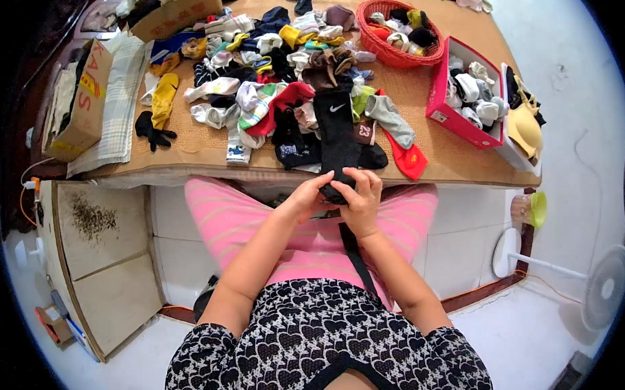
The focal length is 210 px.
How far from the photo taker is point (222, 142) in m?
0.502

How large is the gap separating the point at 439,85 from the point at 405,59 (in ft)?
0.457

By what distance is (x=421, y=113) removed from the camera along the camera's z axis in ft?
1.701

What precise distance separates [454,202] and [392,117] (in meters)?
0.721

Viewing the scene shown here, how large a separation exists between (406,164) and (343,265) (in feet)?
0.989

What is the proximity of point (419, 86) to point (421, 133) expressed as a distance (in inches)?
6.36

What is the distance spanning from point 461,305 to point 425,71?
4.613 ft

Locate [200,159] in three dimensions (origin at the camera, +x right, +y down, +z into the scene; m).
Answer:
(-0.303, -0.093, 0.507)

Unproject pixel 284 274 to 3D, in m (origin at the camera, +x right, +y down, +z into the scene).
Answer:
(-0.052, 0.150, 0.373)

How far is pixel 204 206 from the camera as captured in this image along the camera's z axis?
508 millimetres

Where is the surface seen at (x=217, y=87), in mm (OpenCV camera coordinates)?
(-245, -271, 445)

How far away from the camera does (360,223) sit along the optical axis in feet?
1.286

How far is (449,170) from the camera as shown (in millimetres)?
501

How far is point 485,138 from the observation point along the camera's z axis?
1.481 feet

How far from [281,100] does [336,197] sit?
23.9 cm

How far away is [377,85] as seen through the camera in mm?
512

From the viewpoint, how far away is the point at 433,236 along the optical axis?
0.949 m

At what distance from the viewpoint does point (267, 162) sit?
502mm
